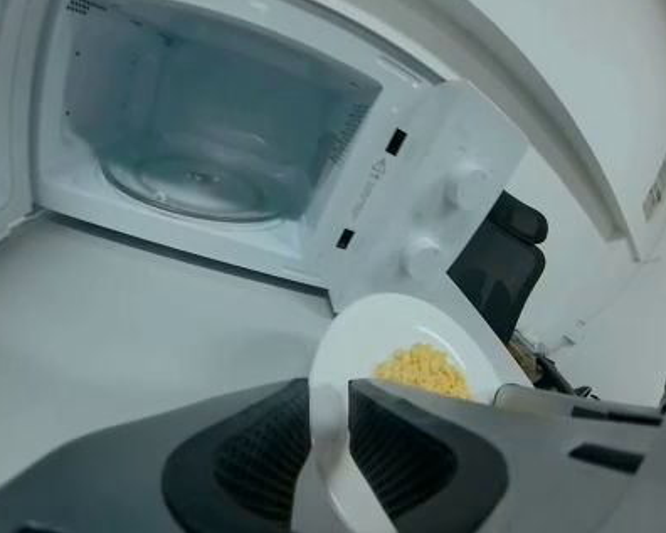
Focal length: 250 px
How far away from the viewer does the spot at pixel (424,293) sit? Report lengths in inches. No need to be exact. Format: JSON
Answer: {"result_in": 11}
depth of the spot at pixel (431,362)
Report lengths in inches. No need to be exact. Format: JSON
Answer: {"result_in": 6}
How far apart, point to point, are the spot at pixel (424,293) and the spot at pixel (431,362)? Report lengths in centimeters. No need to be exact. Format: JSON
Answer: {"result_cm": 14}
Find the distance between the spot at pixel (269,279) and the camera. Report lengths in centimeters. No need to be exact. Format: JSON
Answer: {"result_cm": 29}
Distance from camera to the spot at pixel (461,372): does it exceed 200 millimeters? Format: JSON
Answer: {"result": false}
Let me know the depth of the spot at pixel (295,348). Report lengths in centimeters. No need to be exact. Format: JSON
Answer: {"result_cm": 22}
